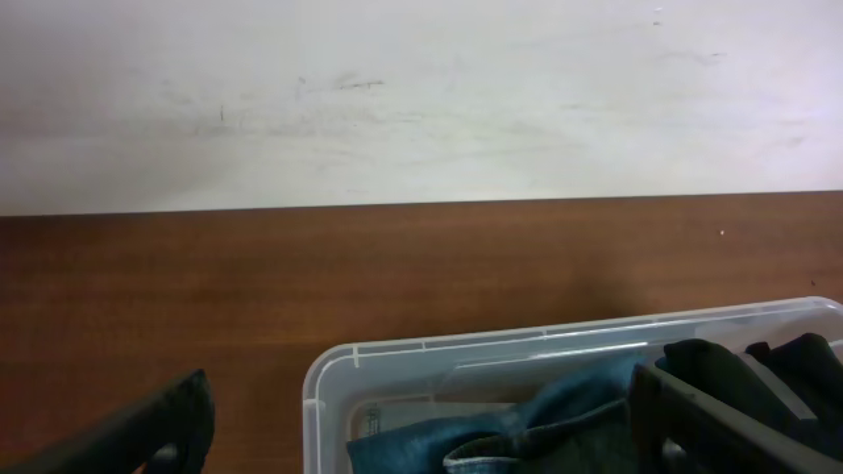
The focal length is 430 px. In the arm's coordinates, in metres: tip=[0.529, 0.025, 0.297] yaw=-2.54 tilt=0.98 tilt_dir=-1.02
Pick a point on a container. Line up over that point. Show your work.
Container: pixel (476, 366)
Going straight down, the gripper lands at: (395, 449)
Gap right in the image ≈ 0.056 m
Gap up in the image ≈ 0.053 m
Image right, in the arm's axes = (cos(yaw), sin(yaw)) = (cos(-2.54), sin(-2.54)) = (-0.824, -0.566)
Image up, in the arm's axes = (-sin(yaw), cos(yaw)) = (0.566, -0.824)
Move = gap right * image right + gap up * image up = 0.056 * (-0.824, -0.566) + 0.053 * (0.566, -0.824) = (-0.016, -0.075) m
New position = tip + move = (0.529, 0.025) + (-0.016, -0.075) = (0.513, -0.050) m
Distance to move = sqrt((-0.016)^2 + (-0.075)^2) = 0.077 m
Already lined up (within 0.02 m)? 0.077 >= 0.02, so no
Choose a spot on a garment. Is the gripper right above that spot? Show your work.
Garment: pixel (569, 421)
Going straight down, the gripper lands at: (395, 449)
Gap right in the image ≈ 0.115 m
Gap up in the image ≈ 0.017 m
Image right, in the arm's axes = (cos(yaw), sin(yaw)) = (cos(-2.54), sin(-2.54)) = (-0.824, -0.566)
Image up, in the arm's axes = (-sin(yaw), cos(yaw)) = (0.566, -0.824)
Move = gap right * image right + gap up * image up = 0.115 * (-0.824, -0.566) + 0.017 * (0.566, -0.824) = (-0.085, -0.079) m
New position = tip + move = (0.529, 0.025) + (-0.085, -0.079) = (0.444, -0.054) m
Distance to move = sqrt((-0.085)^2 + (-0.079)^2) = 0.116 m
Lined up (within 0.02 m)? 0.116 >= 0.02, so no
